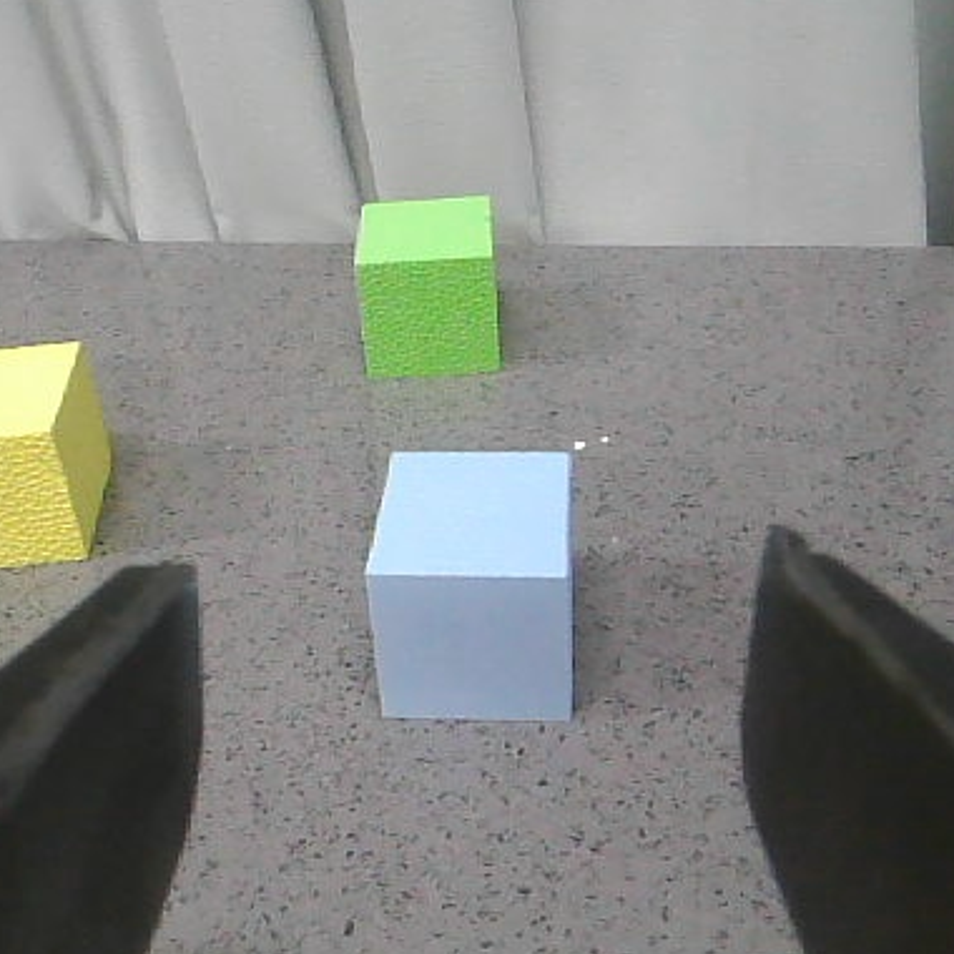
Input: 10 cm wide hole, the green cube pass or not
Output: Yes
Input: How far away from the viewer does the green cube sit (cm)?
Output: Around 52.7 cm
